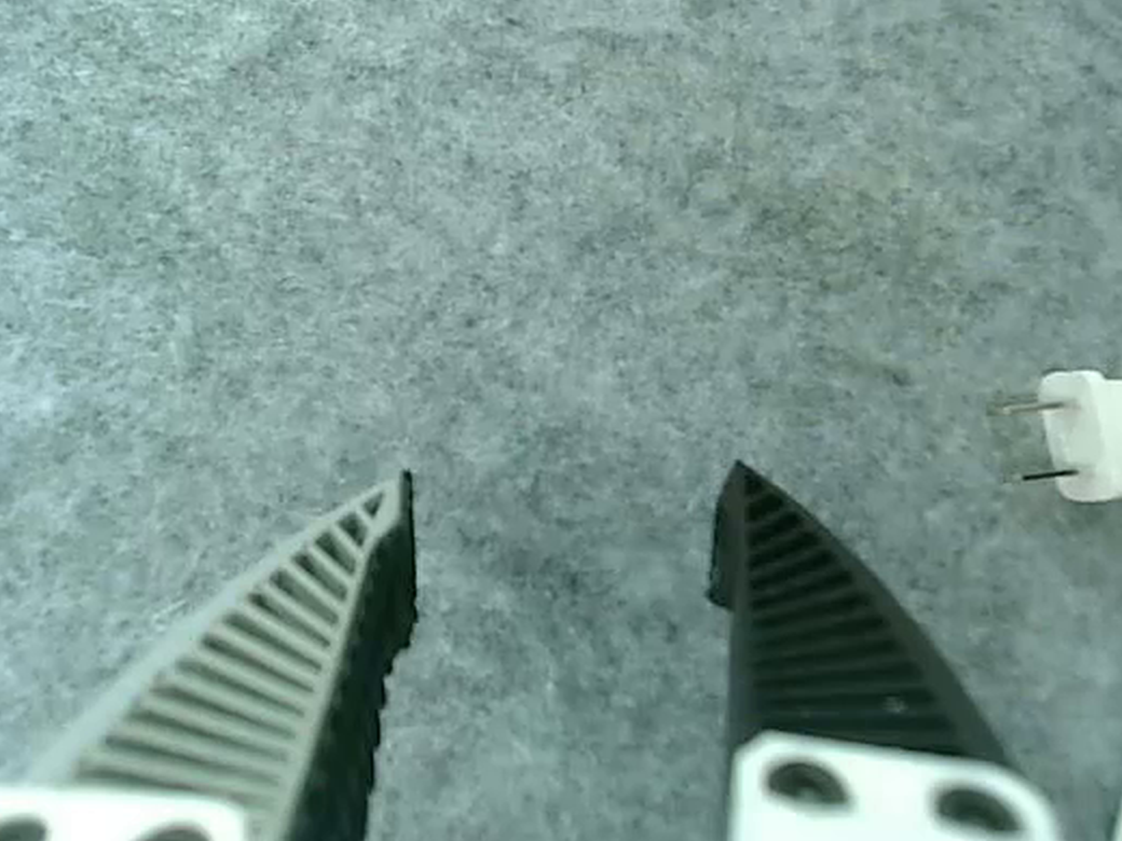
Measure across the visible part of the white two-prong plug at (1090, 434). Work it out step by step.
Actual size ≈ 2.4 cm
Opposite edges: (1090, 371), (1090, 501)
Size in pixels = 501 - 371 = 130 px
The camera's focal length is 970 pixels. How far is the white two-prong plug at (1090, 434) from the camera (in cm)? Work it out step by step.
Depth = focal length × actual size / size in pixels = 970 × 2.4 / 130 = 17.9 cm
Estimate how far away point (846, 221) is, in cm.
19.5
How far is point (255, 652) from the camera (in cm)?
9.3
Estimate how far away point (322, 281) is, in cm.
17.9
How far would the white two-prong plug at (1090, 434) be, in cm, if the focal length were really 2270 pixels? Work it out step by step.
Depth = focal length × actual size / size in pixels = 2270 × 2.4 / 130 = 41.9 cm
